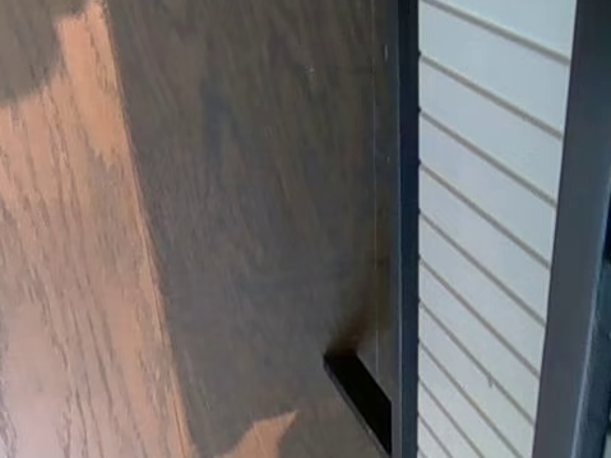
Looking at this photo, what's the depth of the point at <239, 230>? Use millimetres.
It's roughly 436 millimetres from the lens.
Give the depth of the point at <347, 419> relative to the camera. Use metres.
It's 0.533 metres away.
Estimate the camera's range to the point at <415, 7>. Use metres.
Roughly 0.296 metres.
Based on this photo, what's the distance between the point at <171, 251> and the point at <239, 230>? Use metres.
That's roughly 0.038 metres.
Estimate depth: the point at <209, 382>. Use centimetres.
The depth is 47.5 centimetres.
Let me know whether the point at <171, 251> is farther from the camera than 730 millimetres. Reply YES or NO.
NO
